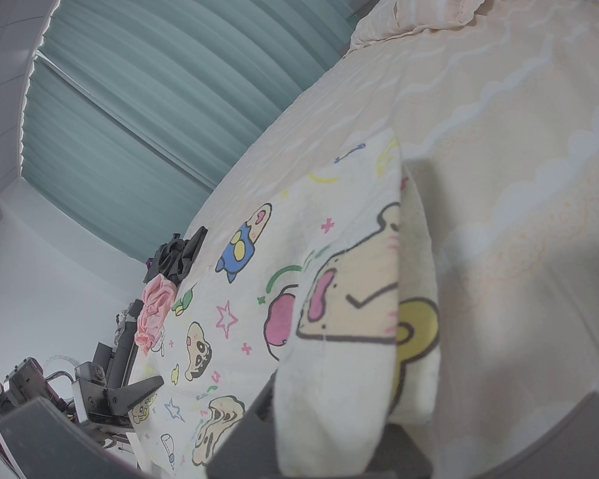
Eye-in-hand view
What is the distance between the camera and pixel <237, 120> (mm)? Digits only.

1278

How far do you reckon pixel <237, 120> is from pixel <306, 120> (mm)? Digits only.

1162

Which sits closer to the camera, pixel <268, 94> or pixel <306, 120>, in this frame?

pixel <306, 120>

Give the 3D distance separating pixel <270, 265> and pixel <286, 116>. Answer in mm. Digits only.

793

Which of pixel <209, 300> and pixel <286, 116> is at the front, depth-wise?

pixel <209, 300>

